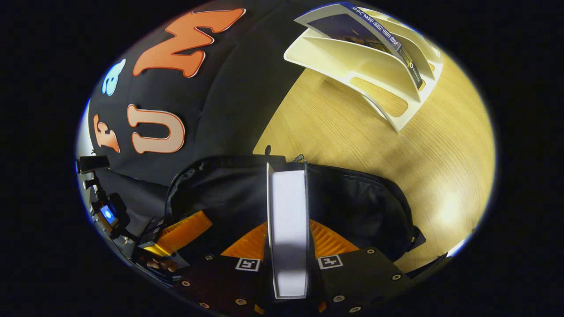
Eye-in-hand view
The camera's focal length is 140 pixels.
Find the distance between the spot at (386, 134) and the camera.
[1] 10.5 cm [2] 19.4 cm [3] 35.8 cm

[2]

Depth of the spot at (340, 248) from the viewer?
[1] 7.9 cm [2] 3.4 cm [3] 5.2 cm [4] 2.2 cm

[1]

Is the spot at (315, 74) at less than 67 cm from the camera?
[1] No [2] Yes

[2]

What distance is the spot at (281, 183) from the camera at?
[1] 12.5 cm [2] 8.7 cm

[1]

